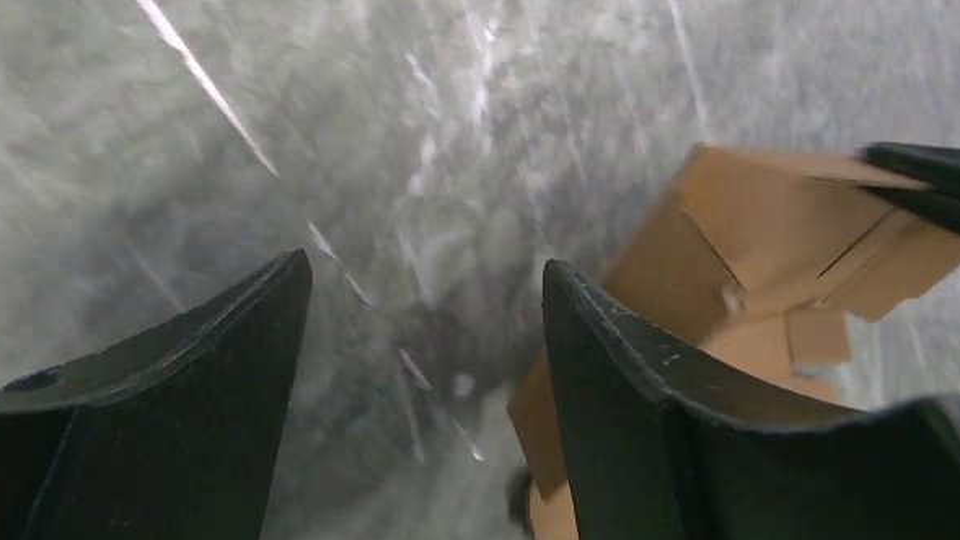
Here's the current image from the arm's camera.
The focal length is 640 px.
What depth does the camera see the sharp brown cardboard paper box at x=763, y=245 at? -> ~0.135 metres
With respect to the gripper, is the sharp brown cardboard paper box at x=763, y=245 located on the left or on the right? -> Right
